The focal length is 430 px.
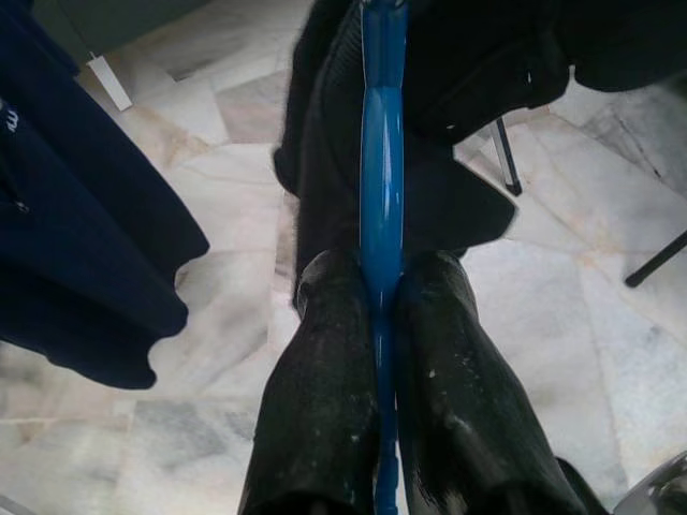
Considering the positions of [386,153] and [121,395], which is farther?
[121,395]

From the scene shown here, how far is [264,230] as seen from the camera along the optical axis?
0.921 metres

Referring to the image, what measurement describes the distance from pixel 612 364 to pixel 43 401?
40.44 inches

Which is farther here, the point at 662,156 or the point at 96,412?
the point at 662,156

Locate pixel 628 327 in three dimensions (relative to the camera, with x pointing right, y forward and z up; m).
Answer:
(0.526, 0.786, -0.130)

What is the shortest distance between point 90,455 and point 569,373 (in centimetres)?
84.9

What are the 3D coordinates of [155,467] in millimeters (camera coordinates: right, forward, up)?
(-322, 716, -355)

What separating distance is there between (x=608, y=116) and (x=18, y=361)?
138.2 centimetres

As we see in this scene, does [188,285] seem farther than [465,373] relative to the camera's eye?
Yes

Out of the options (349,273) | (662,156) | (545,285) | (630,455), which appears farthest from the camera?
(662,156)

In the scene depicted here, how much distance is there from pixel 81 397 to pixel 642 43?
92.5 centimetres

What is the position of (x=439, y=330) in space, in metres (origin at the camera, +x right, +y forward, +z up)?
(0.014, 0.065, -0.011)

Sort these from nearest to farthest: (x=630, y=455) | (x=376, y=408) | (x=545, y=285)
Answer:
(x=376, y=408)
(x=630, y=455)
(x=545, y=285)

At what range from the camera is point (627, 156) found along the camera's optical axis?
0.965 meters

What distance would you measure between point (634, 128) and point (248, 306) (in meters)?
0.977

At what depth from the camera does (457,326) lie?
0.065m

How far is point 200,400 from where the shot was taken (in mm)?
764

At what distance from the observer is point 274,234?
3.005 ft

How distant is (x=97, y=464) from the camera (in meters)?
0.723

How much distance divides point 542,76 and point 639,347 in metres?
0.830

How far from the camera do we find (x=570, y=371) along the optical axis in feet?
2.467

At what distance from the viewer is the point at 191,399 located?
766 mm

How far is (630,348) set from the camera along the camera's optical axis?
2.522 feet
